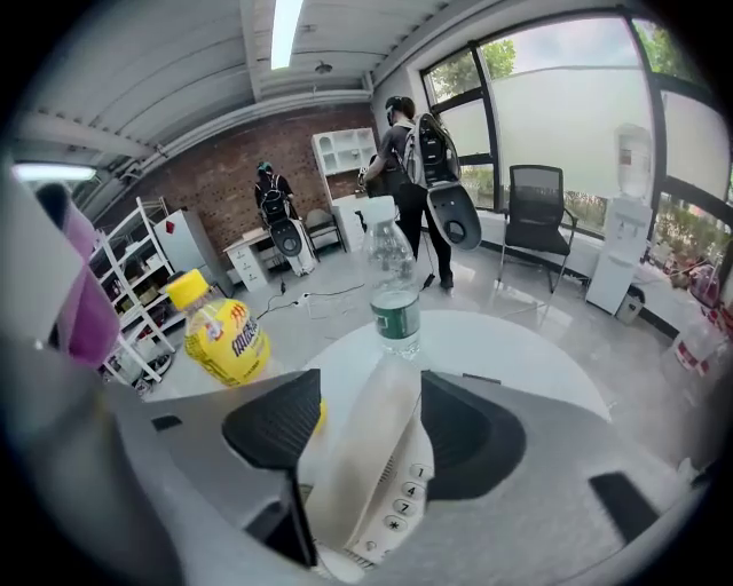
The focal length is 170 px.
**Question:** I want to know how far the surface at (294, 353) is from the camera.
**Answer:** Roughly 1.22 meters.

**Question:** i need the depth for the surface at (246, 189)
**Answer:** Roughly 2.23 meters.

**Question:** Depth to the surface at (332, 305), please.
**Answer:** Roughly 1.65 meters.

